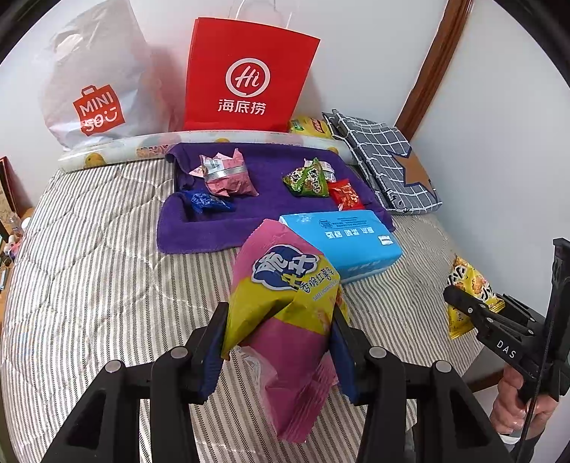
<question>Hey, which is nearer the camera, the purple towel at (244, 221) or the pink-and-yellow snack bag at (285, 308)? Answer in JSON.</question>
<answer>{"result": "pink-and-yellow snack bag"}</answer>
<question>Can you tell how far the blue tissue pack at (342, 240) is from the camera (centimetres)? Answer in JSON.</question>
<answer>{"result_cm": 26.2}</answer>
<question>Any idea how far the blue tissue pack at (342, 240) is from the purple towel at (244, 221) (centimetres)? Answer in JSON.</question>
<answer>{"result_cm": 11.6}</answer>
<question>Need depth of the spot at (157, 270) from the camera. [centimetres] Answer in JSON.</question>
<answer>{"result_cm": 23.6}</answer>
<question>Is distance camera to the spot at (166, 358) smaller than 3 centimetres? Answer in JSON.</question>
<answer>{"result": false}</answer>
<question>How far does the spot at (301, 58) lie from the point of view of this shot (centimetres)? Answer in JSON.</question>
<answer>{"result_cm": 35.7}</answer>
